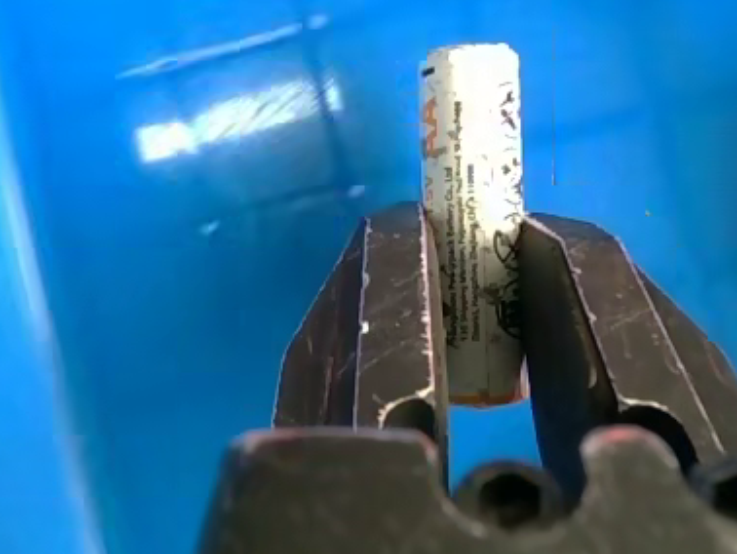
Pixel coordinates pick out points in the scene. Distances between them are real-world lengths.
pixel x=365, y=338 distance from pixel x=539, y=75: 9.1 cm
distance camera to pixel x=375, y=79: 14.6 cm
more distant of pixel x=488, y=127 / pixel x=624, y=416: Pixel x=488, y=127
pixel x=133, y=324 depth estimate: 14.9 cm
